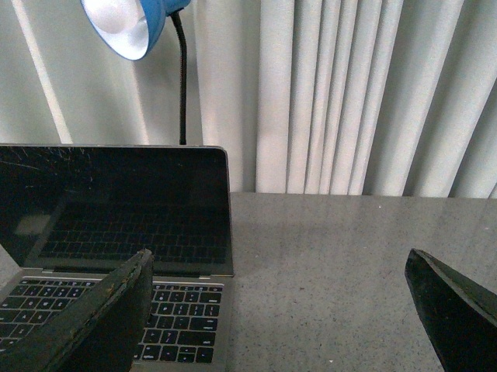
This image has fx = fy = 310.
| the blue desk lamp @ (128, 23) left/right of gripper | left |
| remaining stroke from fingertips to the blue desk lamp @ (128, 23) (m) | 0.330 |
| wrist cam up-down from the gripper axis to the blue desk lamp @ (128, 23) (m) | up by 0.059 |
